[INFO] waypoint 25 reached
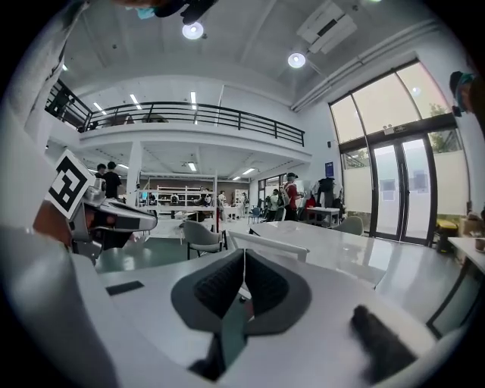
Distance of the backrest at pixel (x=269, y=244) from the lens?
approx. 1.6 ft
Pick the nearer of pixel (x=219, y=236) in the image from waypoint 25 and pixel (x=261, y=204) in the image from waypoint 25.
pixel (x=219, y=236) in the image from waypoint 25
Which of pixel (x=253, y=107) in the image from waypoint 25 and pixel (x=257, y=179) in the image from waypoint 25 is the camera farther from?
pixel (x=257, y=179) in the image from waypoint 25
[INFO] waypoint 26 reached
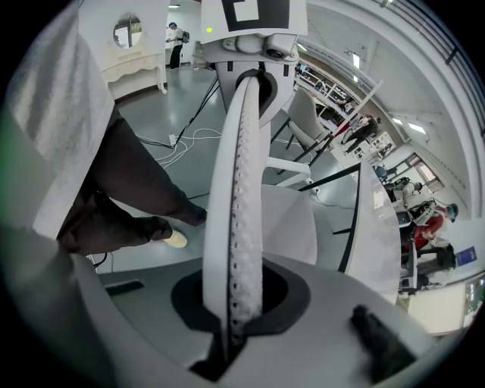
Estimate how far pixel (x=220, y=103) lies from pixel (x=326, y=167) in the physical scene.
approx. 6.7 ft
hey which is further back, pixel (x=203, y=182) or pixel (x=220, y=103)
pixel (x=220, y=103)
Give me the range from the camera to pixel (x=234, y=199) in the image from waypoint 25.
approx. 18.8 ft
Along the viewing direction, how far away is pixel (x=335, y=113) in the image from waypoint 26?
approx. 5.7 ft
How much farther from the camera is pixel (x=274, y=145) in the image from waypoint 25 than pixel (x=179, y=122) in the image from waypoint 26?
7.0 ft
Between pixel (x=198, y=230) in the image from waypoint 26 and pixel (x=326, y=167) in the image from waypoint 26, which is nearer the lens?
pixel (x=198, y=230) in the image from waypoint 26
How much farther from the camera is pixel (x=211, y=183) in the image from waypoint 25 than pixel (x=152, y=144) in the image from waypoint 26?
15.9 ft
